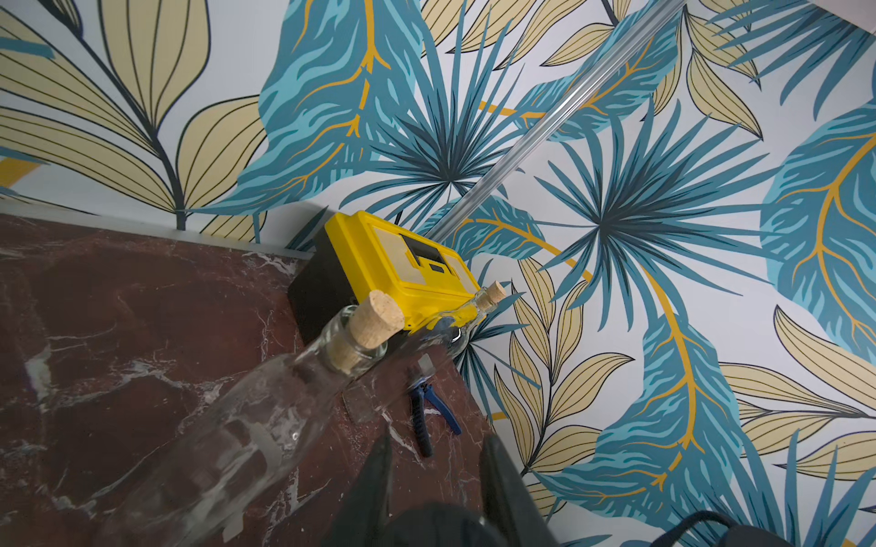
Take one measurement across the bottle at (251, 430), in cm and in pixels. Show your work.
Real size ≈ 5.3 cm
Edges: (222, 396), (288, 473)
Size in pixels = √((288 - 222)² + (473 - 396)²) = 101 px
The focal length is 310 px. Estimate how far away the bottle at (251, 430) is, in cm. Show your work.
Depth = focal length × real size / size in pixels = 310 × 5.3 / 101 = 16.3 cm
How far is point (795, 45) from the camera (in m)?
0.553
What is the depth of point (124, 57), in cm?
28.6
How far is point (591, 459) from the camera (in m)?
0.653
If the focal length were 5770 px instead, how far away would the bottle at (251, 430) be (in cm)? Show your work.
Depth = focal length × real size / size in pixels = 5770 × 5.3 / 101 = 302.8 cm
